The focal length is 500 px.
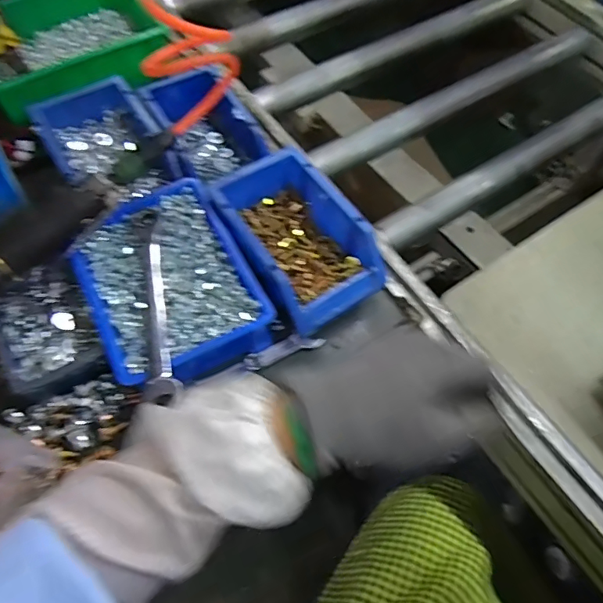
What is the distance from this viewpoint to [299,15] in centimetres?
83.2

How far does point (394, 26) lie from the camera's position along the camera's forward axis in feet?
5.528

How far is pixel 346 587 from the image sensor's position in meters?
0.534

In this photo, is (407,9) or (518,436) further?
(407,9)

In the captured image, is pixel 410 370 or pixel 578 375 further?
pixel 578 375

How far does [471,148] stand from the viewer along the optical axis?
173.2 centimetres

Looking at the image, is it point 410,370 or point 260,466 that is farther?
point 410,370

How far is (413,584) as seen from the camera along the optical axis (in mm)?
522

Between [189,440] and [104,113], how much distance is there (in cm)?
48.7

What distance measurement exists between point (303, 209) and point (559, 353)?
31.7 cm

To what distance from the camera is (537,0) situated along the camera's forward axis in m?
0.892

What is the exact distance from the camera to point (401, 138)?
2.344 feet

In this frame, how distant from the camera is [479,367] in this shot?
314mm

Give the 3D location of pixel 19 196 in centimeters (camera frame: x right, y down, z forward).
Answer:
(-31.1, -11.6, 55.3)

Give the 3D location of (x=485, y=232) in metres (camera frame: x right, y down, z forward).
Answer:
(0.320, -0.120, 0.866)

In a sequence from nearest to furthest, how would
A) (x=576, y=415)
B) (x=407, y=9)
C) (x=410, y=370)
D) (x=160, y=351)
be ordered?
(x=410, y=370) < (x=160, y=351) < (x=576, y=415) < (x=407, y=9)

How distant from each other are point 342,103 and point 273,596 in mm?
1027

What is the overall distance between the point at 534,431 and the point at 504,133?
1.502m

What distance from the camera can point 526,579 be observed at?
24.57 inches

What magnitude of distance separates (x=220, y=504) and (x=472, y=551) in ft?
1.376

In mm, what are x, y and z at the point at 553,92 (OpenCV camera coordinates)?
(856, -710, 1692)

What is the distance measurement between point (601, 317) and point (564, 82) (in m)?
1.447

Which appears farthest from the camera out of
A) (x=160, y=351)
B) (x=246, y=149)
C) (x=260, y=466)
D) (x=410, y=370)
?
(x=246, y=149)
